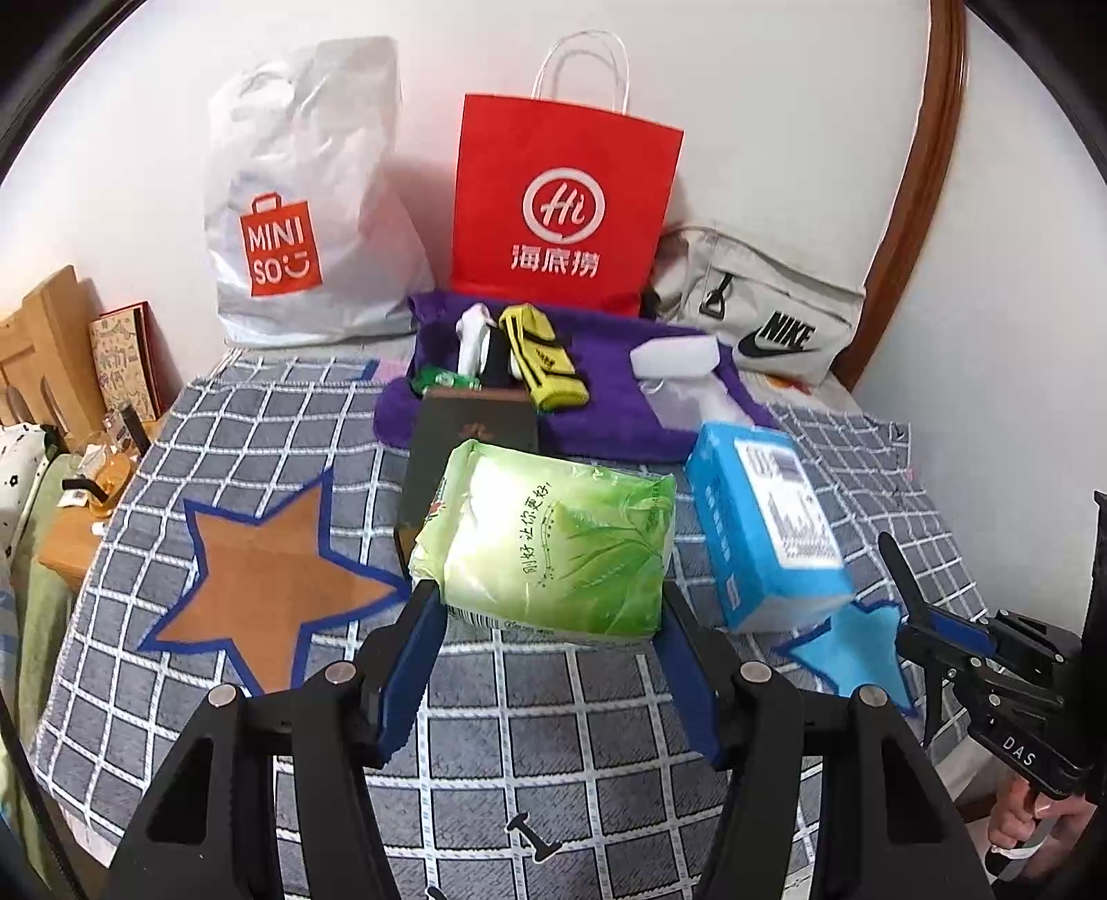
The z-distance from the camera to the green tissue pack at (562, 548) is 11.4 cm.
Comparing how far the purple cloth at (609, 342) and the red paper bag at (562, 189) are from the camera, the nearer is the red paper bag.
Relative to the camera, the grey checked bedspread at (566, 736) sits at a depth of 19.9 cm.
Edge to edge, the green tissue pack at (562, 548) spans 7.0 cm.
